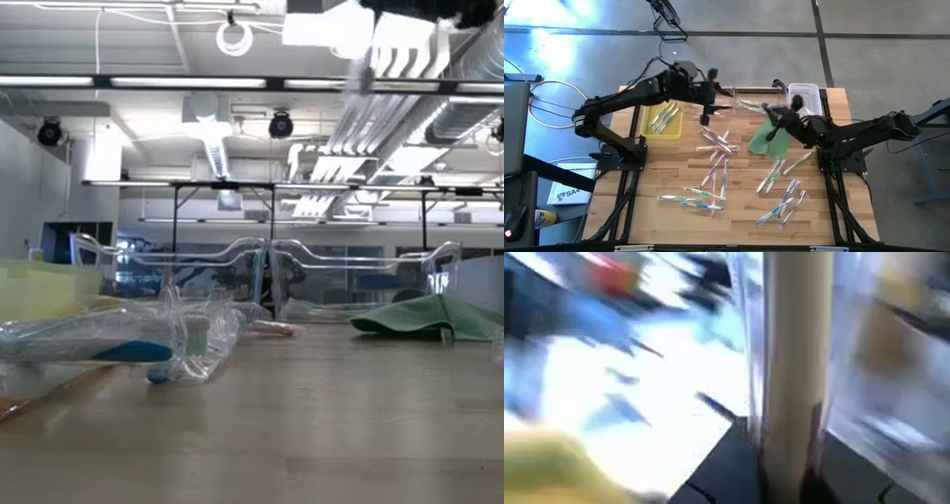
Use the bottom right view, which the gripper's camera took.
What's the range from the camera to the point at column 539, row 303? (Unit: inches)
118.4 in
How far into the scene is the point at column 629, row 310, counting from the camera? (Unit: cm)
319.1 cm
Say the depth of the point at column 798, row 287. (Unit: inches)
2.7 in
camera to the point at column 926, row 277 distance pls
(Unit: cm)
336.4 cm
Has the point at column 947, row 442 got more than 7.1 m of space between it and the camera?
Nope
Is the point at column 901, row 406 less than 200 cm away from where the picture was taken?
Nope
